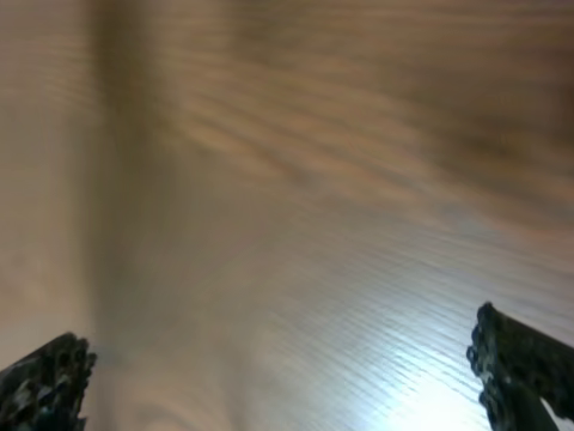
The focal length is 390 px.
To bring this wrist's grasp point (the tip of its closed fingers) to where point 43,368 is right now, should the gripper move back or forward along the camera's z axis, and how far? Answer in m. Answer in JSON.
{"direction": "back", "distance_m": 0.020}

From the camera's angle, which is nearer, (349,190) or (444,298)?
(444,298)

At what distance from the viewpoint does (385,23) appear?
0.186 meters

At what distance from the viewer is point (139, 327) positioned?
0.306 metres

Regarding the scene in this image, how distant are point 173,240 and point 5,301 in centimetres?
37.6

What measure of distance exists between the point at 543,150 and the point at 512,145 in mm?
10

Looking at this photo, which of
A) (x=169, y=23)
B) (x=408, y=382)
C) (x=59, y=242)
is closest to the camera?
(x=408, y=382)

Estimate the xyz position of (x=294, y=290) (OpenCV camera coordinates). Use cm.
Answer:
(0.4, 4.1, 21.5)

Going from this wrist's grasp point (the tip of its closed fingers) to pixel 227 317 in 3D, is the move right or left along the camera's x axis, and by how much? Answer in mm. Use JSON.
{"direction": "left", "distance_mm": 32}

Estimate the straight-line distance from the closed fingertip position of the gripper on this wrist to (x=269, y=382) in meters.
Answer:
0.145

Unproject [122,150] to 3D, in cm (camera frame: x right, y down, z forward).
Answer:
(-14.0, -5.6, 32.3)

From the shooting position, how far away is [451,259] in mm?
168

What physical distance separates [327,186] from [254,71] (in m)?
0.089

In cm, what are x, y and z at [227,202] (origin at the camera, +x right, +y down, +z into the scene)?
(-3.8, -0.8, 24.7)

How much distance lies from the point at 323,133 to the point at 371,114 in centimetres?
2.7

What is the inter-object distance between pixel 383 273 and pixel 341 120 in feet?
0.259

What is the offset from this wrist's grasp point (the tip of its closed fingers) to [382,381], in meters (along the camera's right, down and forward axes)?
(0.050, 0.044, 0.091)

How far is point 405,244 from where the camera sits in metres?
0.179

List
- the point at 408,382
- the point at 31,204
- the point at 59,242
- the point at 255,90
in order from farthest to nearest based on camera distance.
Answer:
the point at 31,204 > the point at 59,242 > the point at 255,90 > the point at 408,382

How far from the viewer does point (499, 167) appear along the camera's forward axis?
15.8 centimetres

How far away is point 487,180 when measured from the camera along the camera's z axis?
160 millimetres

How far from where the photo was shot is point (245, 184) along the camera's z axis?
23.8 cm

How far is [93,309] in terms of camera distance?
35.0 cm

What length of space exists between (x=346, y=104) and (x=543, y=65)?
0.082 m

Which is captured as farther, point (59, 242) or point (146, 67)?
point (59, 242)

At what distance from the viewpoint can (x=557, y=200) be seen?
14.7 cm

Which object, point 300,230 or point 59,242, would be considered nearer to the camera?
point 300,230
